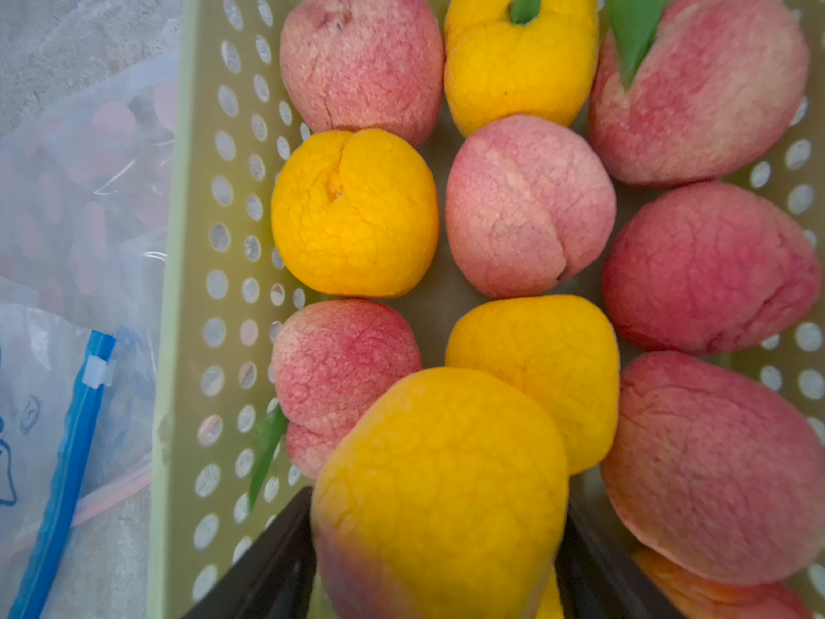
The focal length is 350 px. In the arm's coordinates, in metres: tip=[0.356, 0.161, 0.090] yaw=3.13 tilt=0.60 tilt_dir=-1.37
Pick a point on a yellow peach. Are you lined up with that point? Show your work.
Yellow peach: pixel (436, 493)
Spot straight below the gripper: (440, 507)
Gap right in the image ≈ 0.003 m
Gap up in the image ≈ 0.013 m
Image right, in the arm's axes = (cos(yaw), sin(yaw)) = (cos(3.13), sin(3.13)) = (-1.000, 0.012)
Image up, in the arm's axes = (-sin(yaw), cos(yaw)) = (-0.012, -1.000)
Move = gap right * image right + gap up * image up = 0.003 * (-1.000, 0.012) + 0.013 * (-0.012, -1.000) = (-0.003, -0.013) m
New position = tip + move = (0.356, 0.161) + (-0.003, -0.013) = (0.353, 0.148) m
Distance to move = sqrt((-0.003)^2 + (-0.013)^2) = 0.013 m
Lined up (within 0.02 m)? 0.013 < 0.02, so yes
